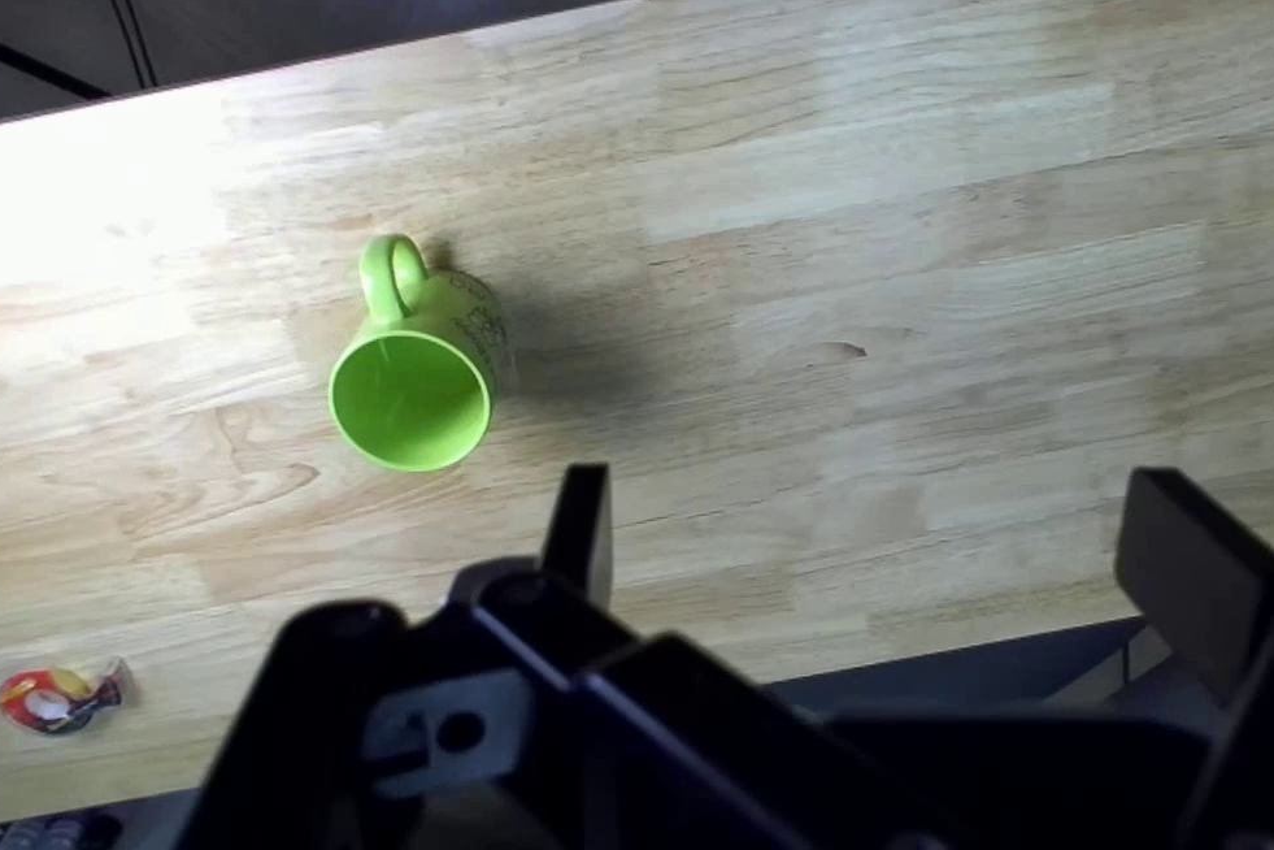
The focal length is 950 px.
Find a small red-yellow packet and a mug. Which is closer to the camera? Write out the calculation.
Small red-yellow packet: pixel (52, 698), depth ~ 69.8 cm
Mug: pixel (412, 400), depth ~ 57.9 cm
Comparison: 57.9 < 69.8
Closer: mug
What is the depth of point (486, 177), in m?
0.55
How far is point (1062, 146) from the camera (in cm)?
56.4
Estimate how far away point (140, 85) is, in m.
1.16
